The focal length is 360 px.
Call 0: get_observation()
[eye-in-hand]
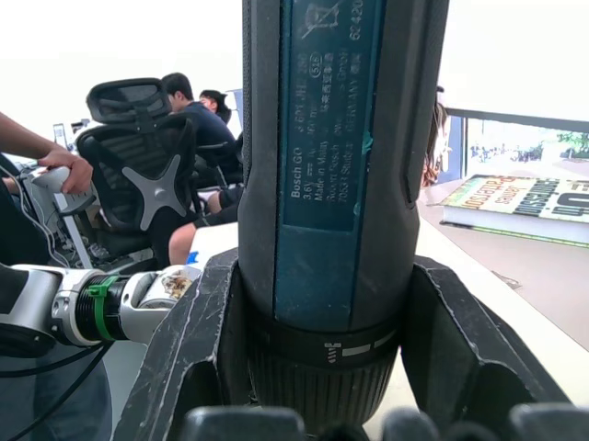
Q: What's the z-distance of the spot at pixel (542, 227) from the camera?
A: 46.7 cm.
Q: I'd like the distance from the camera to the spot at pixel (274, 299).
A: 7.2 cm.
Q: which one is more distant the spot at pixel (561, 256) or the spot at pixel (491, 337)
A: The spot at pixel (561, 256).
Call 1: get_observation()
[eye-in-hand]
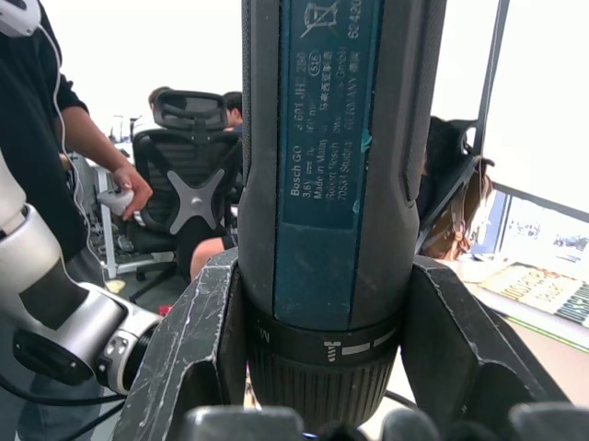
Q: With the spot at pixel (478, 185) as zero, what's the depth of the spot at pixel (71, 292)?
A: -100.2 cm.
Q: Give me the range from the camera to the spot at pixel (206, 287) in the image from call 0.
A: 7.1 cm.
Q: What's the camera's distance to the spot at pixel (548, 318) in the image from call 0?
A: 33.7 cm.
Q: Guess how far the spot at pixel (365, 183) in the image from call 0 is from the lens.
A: 6.2 cm.
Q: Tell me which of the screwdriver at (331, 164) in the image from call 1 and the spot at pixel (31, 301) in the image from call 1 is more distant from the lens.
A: The spot at pixel (31, 301) in the image from call 1.
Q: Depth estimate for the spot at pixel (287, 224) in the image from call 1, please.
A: 6.6 cm.
